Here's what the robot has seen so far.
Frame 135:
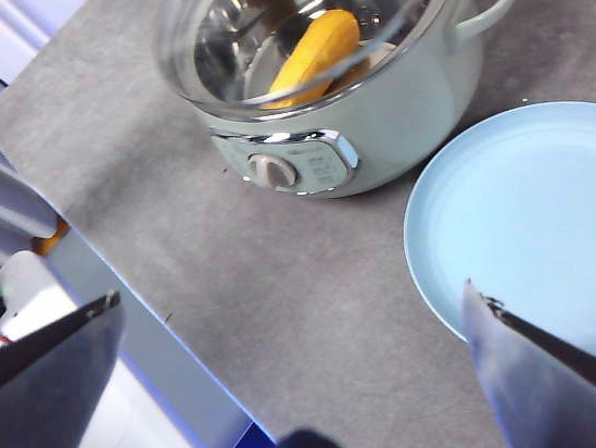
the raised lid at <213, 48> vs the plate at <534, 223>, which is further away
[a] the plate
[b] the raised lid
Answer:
[b] the raised lid
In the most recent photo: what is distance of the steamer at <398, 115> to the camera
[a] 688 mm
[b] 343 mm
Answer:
[b] 343 mm
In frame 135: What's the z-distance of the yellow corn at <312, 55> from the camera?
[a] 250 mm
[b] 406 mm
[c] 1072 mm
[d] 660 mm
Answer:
[b] 406 mm
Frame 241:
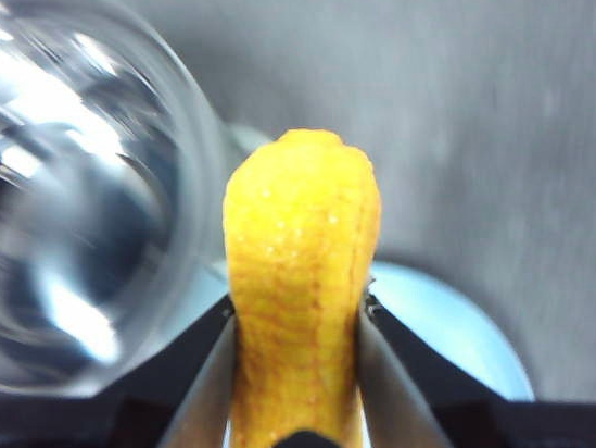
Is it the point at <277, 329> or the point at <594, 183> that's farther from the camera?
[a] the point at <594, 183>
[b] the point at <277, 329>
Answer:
[a] the point at <594, 183>
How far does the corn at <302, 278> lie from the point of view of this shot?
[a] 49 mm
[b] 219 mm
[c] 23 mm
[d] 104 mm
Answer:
[d] 104 mm
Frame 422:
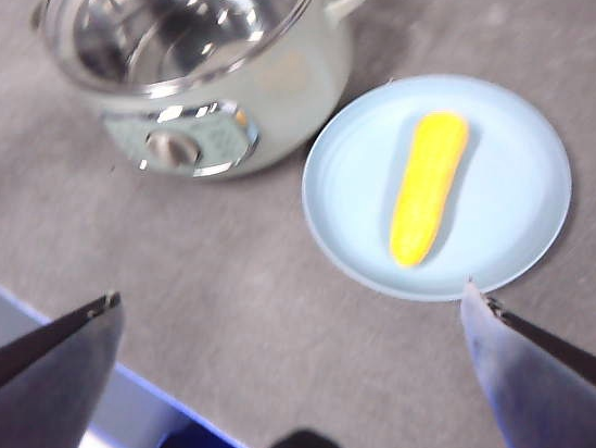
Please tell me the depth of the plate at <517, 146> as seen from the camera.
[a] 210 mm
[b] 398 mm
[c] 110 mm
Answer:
[b] 398 mm
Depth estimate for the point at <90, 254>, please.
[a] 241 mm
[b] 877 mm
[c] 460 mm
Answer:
[c] 460 mm
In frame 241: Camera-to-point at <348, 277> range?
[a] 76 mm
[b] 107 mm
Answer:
[b] 107 mm
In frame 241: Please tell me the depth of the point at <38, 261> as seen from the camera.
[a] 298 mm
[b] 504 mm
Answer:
[a] 298 mm
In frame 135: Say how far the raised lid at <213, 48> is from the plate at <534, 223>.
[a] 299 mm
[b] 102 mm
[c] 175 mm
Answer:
[a] 299 mm
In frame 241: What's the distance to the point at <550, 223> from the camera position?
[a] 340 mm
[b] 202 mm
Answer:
[a] 340 mm
